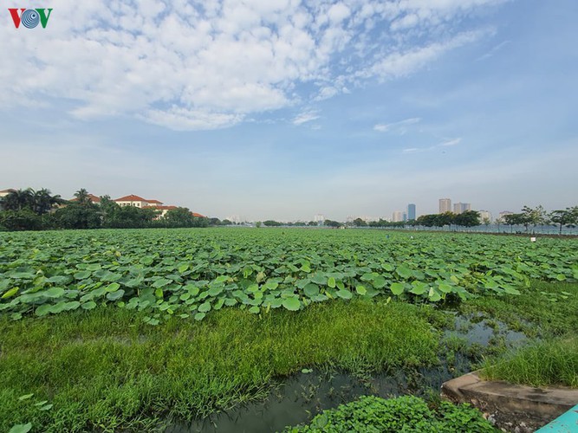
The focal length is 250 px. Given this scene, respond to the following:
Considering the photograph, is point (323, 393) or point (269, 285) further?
point (269, 285)

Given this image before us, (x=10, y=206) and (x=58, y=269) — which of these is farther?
(x=10, y=206)

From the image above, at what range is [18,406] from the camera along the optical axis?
86.5 inches

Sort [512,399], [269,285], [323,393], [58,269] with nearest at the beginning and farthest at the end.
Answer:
[512,399] < [323,393] < [269,285] < [58,269]

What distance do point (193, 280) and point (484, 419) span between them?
525cm

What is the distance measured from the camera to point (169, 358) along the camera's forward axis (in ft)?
10.2

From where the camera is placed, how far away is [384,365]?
3168 millimetres

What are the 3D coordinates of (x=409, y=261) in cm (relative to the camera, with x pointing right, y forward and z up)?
(347, 733, -131)

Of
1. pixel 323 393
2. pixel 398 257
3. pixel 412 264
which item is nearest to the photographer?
pixel 323 393

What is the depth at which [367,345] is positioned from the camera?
11.4 feet

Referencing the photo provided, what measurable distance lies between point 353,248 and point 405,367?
702cm

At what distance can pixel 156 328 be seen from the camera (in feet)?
12.7

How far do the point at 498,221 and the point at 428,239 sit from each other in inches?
2386

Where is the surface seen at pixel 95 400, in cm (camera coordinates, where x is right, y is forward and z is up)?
(-181, 238, -173)

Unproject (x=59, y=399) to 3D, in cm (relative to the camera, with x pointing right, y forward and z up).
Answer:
(-210, 232, -168)

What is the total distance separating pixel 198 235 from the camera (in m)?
19.7

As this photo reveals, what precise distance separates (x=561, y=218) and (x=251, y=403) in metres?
60.2

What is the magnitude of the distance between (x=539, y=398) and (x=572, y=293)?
18.8 feet

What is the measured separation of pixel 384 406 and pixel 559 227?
61.8 m

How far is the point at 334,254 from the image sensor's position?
8.32 metres

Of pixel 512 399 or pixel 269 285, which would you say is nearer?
pixel 512 399

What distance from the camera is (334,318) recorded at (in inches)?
170

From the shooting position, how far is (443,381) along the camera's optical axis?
9.43 feet
